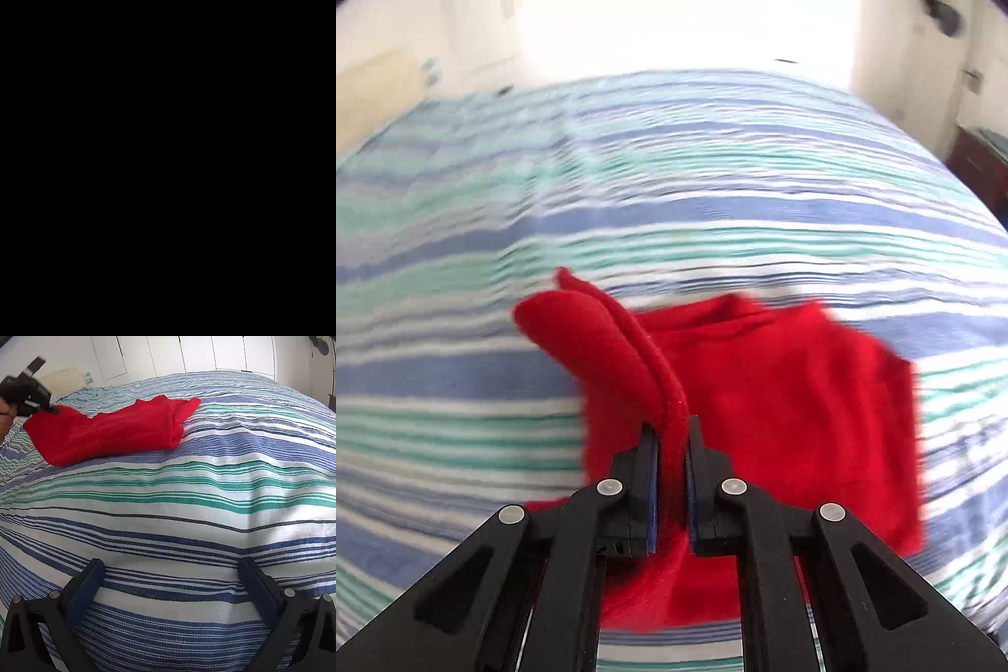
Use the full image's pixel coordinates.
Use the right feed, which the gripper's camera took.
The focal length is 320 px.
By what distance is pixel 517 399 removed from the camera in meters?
0.252

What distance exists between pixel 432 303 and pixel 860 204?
641 millimetres

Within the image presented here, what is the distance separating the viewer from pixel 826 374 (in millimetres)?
235

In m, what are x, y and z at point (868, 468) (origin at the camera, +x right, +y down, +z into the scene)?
(0.148, 0.099, 0.190)

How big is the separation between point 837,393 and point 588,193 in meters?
0.399

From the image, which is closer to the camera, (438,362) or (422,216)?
(438,362)

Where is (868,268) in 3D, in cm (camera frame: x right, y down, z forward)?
(23.4, -8.1, 32.2)

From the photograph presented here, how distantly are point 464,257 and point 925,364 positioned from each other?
0.578 meters

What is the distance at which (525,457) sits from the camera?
22.2 centimetres

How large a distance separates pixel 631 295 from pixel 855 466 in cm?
24.9

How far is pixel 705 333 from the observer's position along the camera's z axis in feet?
0.849

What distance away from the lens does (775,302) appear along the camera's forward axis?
0.293 meters

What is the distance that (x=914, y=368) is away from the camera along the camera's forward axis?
0.786 feet

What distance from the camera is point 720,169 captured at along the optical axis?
17.18 inches

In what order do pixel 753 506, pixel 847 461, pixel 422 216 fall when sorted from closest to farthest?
pixel 753 506 < pixel 847 461 < pixel 422 216

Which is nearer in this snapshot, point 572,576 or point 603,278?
point 572,576

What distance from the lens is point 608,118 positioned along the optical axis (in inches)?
23.48

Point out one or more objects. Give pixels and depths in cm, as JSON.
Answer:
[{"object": "red garment", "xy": [775, 404], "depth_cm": 22.5}]
